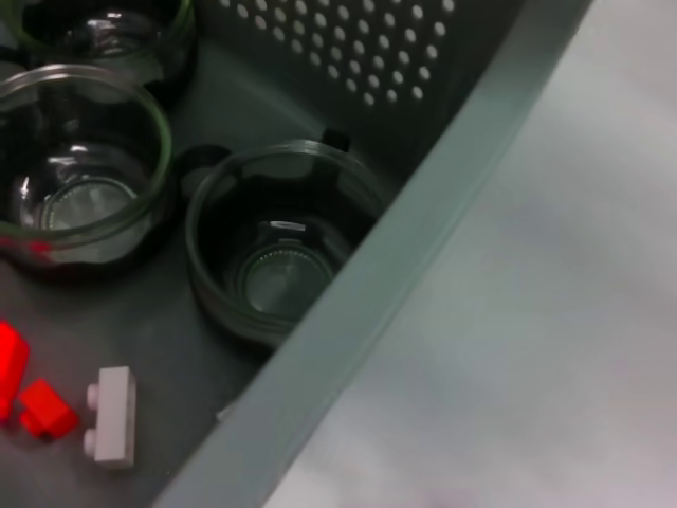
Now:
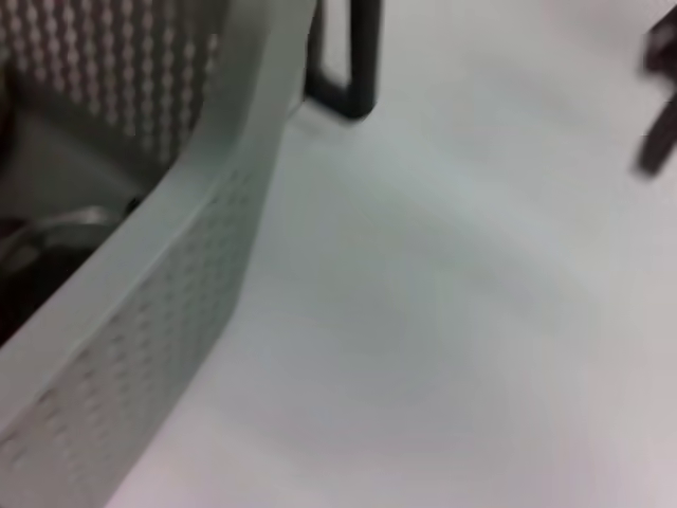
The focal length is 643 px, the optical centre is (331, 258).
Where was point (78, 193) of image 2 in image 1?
[260, 123]
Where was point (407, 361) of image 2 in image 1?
[603, 314]
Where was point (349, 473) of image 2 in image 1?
[543, 427]
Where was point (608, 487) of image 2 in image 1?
out of view
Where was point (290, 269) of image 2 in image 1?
[473, 210]
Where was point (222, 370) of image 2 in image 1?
[407, 312]
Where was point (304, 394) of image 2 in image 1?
[492, 342]
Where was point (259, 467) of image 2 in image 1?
[449, 413]
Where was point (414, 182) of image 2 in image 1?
[607, 119]
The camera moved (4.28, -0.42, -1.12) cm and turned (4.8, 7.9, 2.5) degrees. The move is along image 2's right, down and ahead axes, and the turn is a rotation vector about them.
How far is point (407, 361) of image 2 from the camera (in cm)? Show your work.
Same point in image 1: (603, 314)
Lens distortion: small
Without the rotation = (603, 314) rotated by (-4.8, -7.9, -2.5) degrees = (509, 355)
Shift in x = 509 - 407 = 102 px
Pixels from centre = 509 - 331 = 178 px
Depth = (focal length * move right - pixels from centre * move ahead) / shift = (643 * 4.28 - 178 * (-1.12)) / 102 = (2752.04 - (-199.36)) / 102 = 2951.4 / 102 = 28.9 cm
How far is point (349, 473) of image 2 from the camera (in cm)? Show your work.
Same point in image 1: (543, 427)
Lens distortion: small
Without the rotation = (543, 427) rotated by (-4.8, -7.9, -2.5) degrees = (461, 471)
Shift in x = 461 - 349 = 112 px
Pixels from centre = 461 - 331 = 130 px
Depth = (focal length * move right - pixels from centre * move ahead) / shift = (643 * 4.28 - 130 * (-1.12)) / 112 = (2752.04 - (-145.6)) / 112 = 2897.64 / 112 = 25.9 cm
